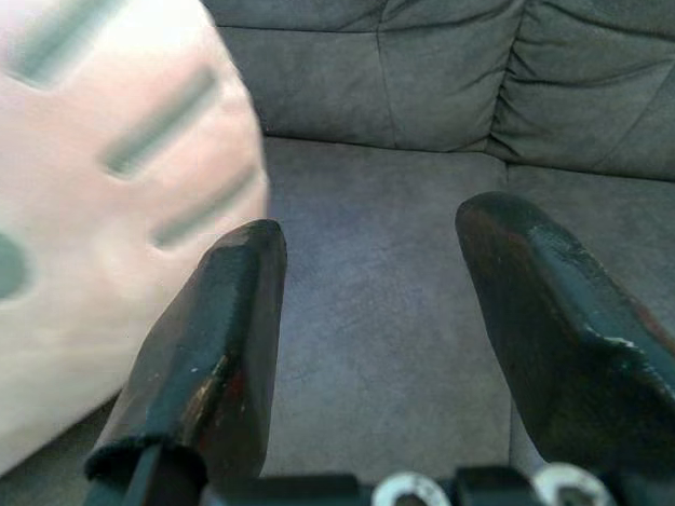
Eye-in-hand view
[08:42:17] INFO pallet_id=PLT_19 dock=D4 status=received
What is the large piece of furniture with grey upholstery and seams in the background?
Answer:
A couch
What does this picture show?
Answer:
It shows a gripper's open dark fingers in front of a grey sofa, with a pale pink item with grey-green marks on the left.
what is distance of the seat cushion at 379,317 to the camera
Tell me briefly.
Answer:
About 0.363 m from the camera.
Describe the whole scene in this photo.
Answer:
A gripper with two dark, worn fingers points toward a grey couch with a seat and backrest. On the left, a pale pink, soft-looking item with grey-green markings fills part of the view. Nothing is held between the fingers.
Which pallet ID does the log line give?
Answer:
The pallet ID is PLT_19.
